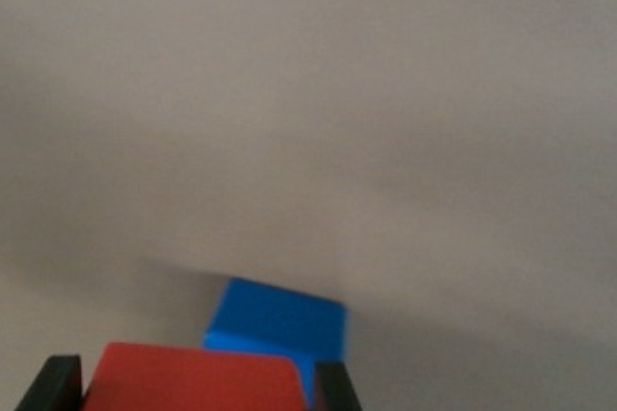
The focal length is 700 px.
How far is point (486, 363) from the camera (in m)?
0.28
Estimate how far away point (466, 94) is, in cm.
25.7
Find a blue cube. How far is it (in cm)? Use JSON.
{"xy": [262, 319], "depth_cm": 25.7}
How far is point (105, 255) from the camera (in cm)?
29.5
